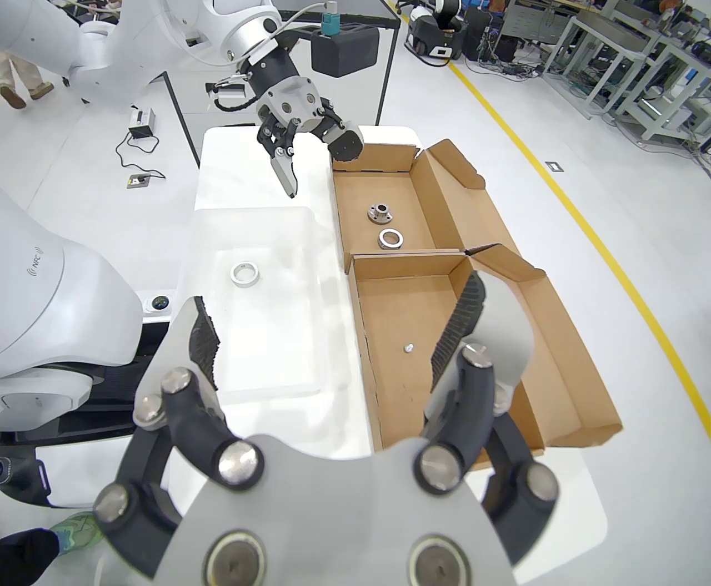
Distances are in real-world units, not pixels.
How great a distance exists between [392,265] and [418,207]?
0.226 meters

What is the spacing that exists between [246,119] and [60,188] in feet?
4.695

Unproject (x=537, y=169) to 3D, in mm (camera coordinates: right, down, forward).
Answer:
(1530, -891, 2014)

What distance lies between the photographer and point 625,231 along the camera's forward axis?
1.729 metres

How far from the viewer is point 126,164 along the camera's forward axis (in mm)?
1665

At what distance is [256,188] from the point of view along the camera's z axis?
2.000ft

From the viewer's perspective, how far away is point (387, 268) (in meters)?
0.486

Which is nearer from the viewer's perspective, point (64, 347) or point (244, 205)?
point (64, 347)

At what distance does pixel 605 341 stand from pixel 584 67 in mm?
3857

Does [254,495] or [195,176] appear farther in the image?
[195,176]

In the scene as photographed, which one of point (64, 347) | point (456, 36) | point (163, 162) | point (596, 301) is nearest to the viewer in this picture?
point (64, 347)

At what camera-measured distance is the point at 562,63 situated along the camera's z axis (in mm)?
3152

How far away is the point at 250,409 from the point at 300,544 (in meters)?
0.380

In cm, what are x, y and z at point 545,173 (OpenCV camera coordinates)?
(157.2, -84.9, 199.1)

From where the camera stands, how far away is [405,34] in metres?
3.201

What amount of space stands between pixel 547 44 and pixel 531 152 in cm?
317.9

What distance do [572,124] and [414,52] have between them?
6.293 ft

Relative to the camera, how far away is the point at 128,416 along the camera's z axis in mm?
643

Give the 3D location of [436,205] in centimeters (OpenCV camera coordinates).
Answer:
(20.1, -16.8, 57.8)

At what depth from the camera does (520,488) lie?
2.41 inches

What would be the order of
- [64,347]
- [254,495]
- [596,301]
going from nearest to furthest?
[254,495]
[64,347]
[596,301]

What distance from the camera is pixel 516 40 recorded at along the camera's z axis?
9.936 ft

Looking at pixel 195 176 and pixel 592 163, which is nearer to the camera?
pixel 195 176
